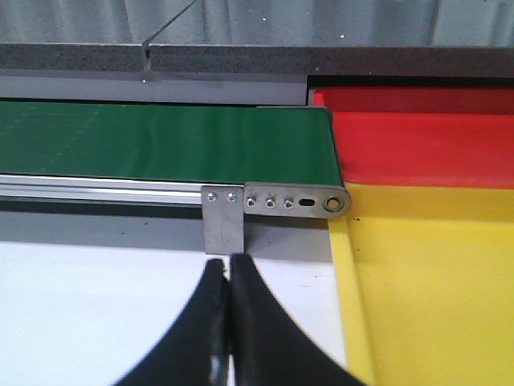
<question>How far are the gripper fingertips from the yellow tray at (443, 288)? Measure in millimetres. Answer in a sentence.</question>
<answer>The gap is 272 mm.</answer>
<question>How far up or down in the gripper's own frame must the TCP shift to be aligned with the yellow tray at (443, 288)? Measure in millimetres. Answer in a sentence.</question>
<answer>The gripper should go 127 mm down.</answer>
